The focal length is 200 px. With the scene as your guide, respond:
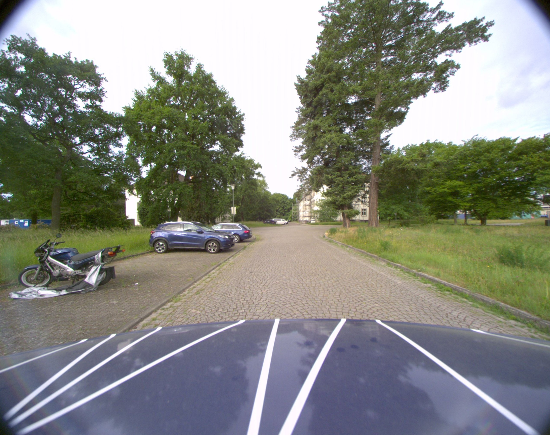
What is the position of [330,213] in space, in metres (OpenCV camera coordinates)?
(13.79, -1.06, 48.25)

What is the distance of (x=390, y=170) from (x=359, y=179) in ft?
9.87

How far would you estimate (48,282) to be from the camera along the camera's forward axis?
4854 millimetres

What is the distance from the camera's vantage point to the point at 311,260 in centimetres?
818

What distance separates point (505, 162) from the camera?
72.3 feet

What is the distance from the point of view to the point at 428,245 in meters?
8.73

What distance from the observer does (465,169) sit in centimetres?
2339

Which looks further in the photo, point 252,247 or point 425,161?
point 425,161

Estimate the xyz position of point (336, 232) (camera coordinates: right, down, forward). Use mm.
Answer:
(5385, 1346, 17042)

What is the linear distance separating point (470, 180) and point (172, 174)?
42446 mm

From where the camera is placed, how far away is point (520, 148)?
2037 cm

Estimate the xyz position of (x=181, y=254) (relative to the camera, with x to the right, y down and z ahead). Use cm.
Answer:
(-487, 194, 1037)

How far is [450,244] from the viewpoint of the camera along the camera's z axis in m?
8.65

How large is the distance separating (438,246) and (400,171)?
1058cm

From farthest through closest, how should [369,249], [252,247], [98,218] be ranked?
[98,218] > [252,247] > [369,249]

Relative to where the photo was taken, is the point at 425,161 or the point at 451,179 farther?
the point at 451,179

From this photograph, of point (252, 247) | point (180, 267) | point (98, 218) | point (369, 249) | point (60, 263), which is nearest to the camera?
point (60, 263)

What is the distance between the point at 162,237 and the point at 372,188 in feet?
64.3

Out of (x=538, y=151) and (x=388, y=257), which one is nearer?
(x=388, y=257)

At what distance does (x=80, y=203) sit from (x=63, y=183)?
6.70 m

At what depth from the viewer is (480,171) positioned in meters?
24.7

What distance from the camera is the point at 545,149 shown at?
1920cm

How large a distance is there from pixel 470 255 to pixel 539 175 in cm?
2292
